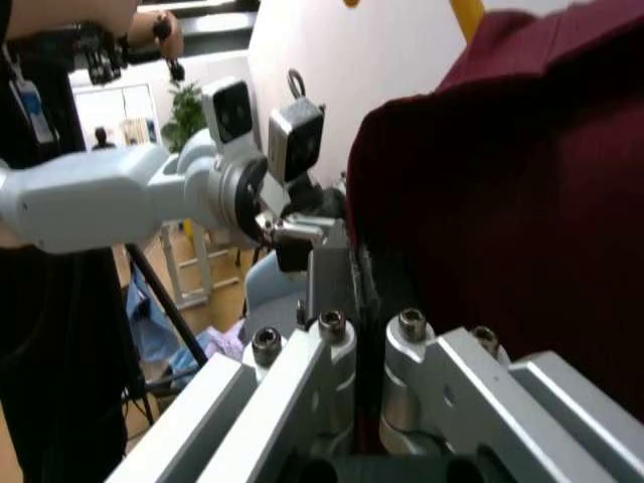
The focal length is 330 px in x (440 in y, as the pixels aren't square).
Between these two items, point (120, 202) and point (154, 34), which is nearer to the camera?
point (120, 202)

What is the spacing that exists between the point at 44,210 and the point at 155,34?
2.492ft

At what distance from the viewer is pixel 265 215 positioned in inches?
12.03

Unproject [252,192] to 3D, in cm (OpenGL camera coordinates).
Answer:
(-6.6, 3.7, -32.6)

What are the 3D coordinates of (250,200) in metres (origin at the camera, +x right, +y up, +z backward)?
(-0.069, 0.031, -0.328)

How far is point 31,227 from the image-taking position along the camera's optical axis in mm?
406

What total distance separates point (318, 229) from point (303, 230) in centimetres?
1.3

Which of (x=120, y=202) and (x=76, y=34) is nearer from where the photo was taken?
(x=120, y=202)

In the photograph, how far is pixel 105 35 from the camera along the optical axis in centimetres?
94.0

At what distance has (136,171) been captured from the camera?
39.8 centimetres

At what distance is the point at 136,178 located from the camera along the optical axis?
39.6 cm

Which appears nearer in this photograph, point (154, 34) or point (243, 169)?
point (243, 169)

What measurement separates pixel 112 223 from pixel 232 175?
0.625ft

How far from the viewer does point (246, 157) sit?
34.5cm

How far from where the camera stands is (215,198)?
356 millimetres

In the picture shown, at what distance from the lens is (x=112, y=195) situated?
15.59 inches

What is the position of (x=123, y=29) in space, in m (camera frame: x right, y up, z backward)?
(-0.597, 0.484, -0.995)

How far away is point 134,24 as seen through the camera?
101.6cm

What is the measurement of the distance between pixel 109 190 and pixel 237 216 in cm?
18.1

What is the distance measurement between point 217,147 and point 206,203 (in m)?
0.056
